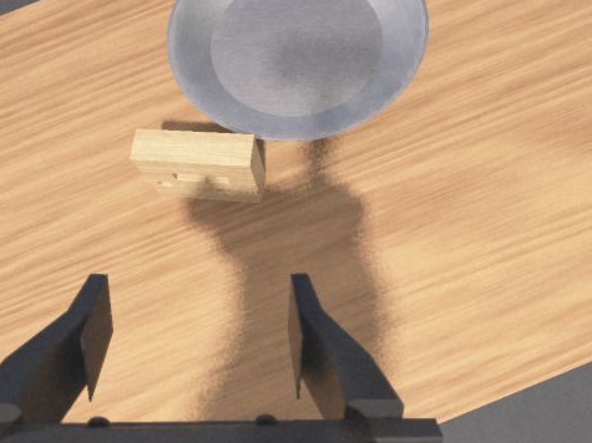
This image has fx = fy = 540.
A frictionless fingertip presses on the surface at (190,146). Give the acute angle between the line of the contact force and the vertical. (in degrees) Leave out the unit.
0
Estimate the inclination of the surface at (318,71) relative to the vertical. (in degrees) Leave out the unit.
90
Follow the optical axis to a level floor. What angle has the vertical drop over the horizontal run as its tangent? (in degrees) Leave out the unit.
72
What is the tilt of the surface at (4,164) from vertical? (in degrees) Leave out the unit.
90
